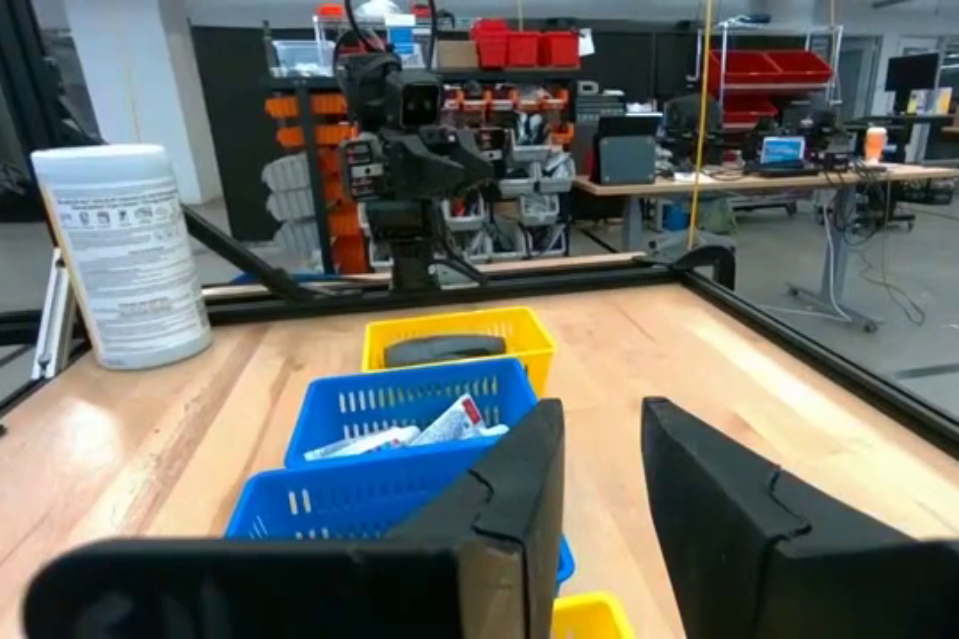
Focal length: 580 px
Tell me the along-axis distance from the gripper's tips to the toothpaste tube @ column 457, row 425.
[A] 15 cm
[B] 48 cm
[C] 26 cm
C
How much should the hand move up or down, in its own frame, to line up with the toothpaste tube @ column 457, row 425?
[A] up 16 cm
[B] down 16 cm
B
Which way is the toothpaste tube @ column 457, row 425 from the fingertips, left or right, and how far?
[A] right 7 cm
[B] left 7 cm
B
